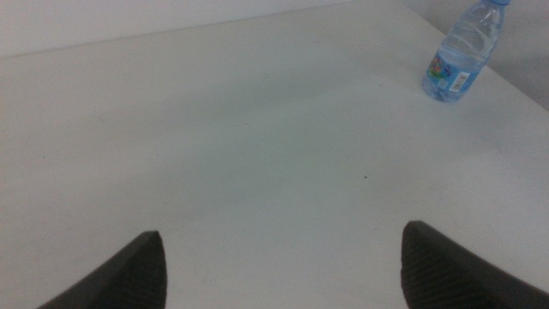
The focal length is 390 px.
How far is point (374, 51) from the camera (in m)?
0.696
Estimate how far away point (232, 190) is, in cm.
43.2
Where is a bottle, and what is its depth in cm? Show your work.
Position in the image: (467, 45)
Edges: (448, 33), (487, 59)
Size in the image = √((487 − 448)² + (59 − 33)²) = 47 px
Real size ≈ 6.0 cm
Depth = focal length × real size ÷ size in the image = 390 × 6.0 ÷ 47 = 49.8 cm
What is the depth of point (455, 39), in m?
0.500
